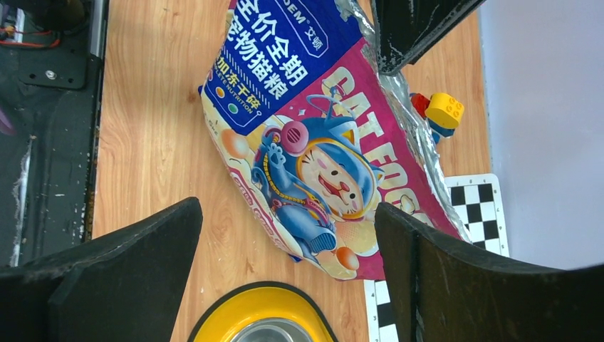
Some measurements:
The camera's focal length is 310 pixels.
Is the separation between the spot at pixel (38,199) and the camera under 62 centimetres? Yes or no?
Answer:
Yes.
From this vantage point, how far off is the spot at pixel (588,136)? No need to be exact.
Answer:
50 centimetres.
How far does the camera sit from the spot at pixel (526,22)? No need to be exact.
Answer:
60 centimetres.
